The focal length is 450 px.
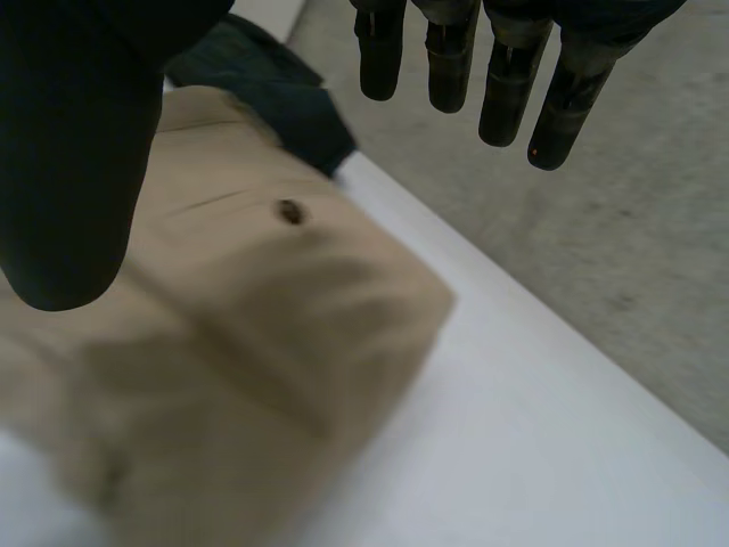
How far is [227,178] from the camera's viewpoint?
231 millimetres

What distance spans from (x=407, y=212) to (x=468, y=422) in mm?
402

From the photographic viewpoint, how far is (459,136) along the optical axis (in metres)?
0.732

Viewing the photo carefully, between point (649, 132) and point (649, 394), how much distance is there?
1.140 feet

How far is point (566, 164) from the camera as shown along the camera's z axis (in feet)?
2.116

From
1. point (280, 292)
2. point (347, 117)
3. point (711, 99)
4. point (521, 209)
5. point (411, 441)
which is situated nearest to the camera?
point (280, 292)

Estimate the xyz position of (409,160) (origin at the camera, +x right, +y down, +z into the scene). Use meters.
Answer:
(0.085, -0.192, 0.785)

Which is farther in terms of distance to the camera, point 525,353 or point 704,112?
point 704,112

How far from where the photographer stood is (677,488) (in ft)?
1.265

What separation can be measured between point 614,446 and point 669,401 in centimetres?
28.4

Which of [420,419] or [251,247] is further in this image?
[420,419]

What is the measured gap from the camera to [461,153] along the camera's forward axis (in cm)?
73.1

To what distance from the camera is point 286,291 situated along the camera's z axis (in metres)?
0.198

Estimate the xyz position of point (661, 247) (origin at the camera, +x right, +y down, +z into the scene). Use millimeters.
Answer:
(398, -29, 588)

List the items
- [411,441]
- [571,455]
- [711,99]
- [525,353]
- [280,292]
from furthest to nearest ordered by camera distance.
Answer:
[711,99], [525,353], [571,455], [411,441], [280,292]

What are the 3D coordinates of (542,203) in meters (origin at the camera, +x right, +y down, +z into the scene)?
(0.272, -0.099, 0.667)

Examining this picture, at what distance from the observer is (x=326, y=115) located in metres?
0.458

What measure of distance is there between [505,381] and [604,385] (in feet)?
0.700

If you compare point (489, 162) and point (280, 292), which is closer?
point (280, 292)

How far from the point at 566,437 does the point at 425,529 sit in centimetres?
19.7

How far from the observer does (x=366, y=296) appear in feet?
0.714

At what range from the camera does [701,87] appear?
55.5 cm

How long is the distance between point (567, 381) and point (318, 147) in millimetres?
349
